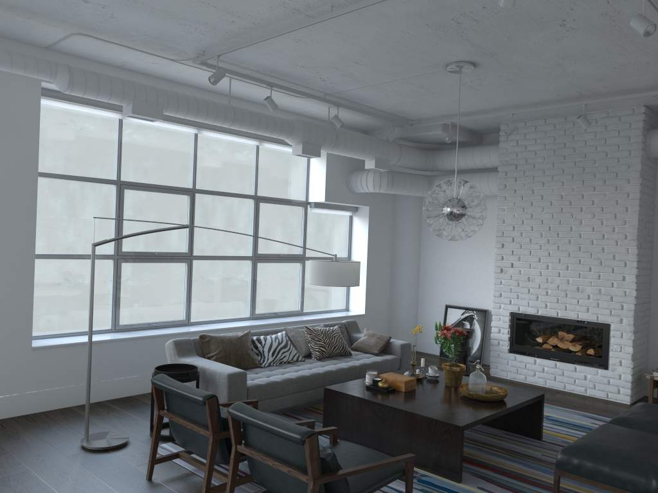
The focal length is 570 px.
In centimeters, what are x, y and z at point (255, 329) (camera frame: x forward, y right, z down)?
(685, -88, 100)

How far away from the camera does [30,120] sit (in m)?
4.95

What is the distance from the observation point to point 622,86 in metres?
5.47

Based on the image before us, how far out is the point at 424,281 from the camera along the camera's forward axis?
8.68m

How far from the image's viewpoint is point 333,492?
300 cm

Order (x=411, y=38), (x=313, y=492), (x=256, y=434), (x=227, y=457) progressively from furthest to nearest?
(x=411, y=38), (x=227, y=457), (x=256, y=434), (x=313, y=492)

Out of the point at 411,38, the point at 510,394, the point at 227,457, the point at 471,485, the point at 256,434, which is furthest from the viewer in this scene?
the point at 510,394

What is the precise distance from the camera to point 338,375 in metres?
5.51

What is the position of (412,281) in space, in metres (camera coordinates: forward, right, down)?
(8.69, 1.27, 0.53)

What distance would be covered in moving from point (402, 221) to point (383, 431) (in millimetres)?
4743

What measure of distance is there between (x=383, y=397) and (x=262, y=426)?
178cm

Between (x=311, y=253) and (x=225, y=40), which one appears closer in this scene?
(x=225, y=40)

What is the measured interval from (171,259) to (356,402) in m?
2.91

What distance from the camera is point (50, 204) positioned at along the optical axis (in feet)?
60.6

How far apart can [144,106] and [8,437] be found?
2900mm

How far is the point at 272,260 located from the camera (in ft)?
24.3

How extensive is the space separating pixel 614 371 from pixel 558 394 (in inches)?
25.4

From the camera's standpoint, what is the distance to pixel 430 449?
13.3ft

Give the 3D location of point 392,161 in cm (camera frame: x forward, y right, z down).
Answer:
(756, 85, -113)

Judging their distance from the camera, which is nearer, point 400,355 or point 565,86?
point 565,86

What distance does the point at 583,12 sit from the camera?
3803 mm

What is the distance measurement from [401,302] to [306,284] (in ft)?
69.3

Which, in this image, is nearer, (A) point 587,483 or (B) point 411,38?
(A) point 587,483
